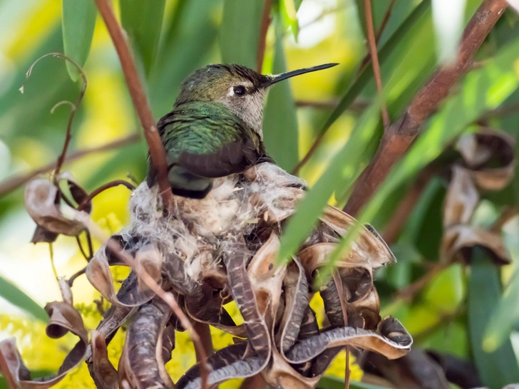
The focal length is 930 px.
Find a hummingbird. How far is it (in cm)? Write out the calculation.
Location: (217, 126)
Edges: (151, 186), (326, 63)
Size in the image = √((326 - 151)² + (186 - 63)²) = 214 px
Actual size ≈ 5.6 cm
Depth = focal length · actual size / size in the image = 930 · 5.6 / 214 = 24.3 cm
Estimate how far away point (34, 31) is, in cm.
30.4
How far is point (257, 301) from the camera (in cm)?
18.8
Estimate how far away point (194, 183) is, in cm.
20.0
